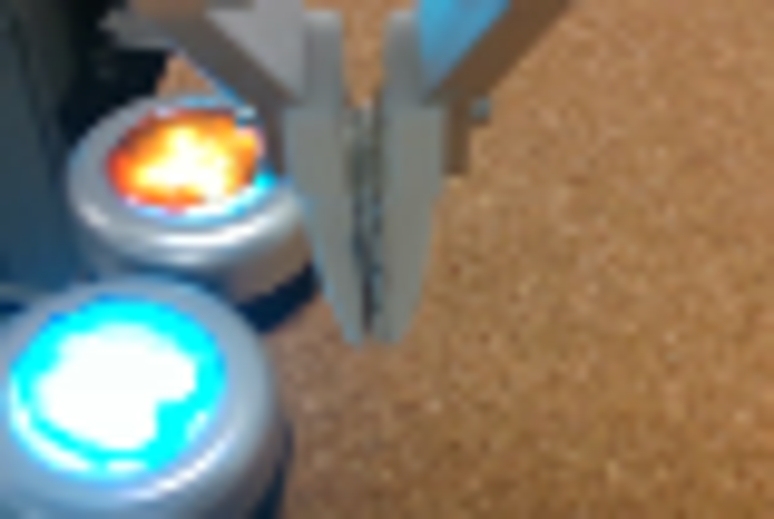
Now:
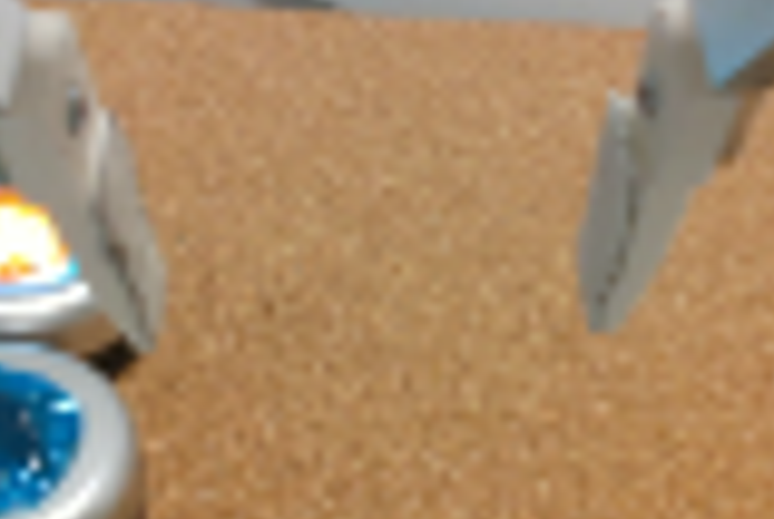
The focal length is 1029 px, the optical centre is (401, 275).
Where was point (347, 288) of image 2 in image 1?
[548, 254]
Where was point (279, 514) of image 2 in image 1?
[428, 503]
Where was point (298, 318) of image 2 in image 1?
[487, 281]
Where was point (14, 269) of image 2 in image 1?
[185, 198]
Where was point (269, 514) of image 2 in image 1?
[417, 501]
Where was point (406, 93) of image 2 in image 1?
[654, 31]
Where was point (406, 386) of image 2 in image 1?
[597, 378]
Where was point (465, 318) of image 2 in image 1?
[680, 305]
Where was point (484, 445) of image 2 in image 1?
[680, 462]
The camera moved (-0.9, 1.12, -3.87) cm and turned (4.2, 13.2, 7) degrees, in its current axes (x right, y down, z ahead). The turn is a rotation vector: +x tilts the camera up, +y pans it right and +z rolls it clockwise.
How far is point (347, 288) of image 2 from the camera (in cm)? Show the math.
In image 1: (548, 254)
Lens distortion: small
Corrected for the turn = (548, 254) rotated by (-4.2, -13.2, -7) degrees = (311, 326)
Shift in y = 326 - 288 = 38 px
Pixels from centre = 326 - 275 = 51 px
Depth = (focal length × move down - pixels from centre × move ahead) / shift = (1029 × 1.12 - 51 × (-3.87)) / 38 = (1152.48 - (-197.37)) / 38 = 1349.85 / 38 = 35.5 cm
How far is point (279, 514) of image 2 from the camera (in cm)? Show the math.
In image 1: (428, 503)
Lens distortion: small
Corrected for the turn = (428, 503) rotated by (-4.2, -13.2, -7) degrees = (220, 598)
Shift in y = 598 - 514 = 84 px
Pixels from centre = 598 - 275 = 323 px
Depth = (focal length × move down - pixels from centre × move ahead) / shift = (1029 × 1.12 - 323 × (-3.87)) / 84 = (1152.48 - (-1250.01)) / 84 = 2402.49 / 84 = 28.6 cm
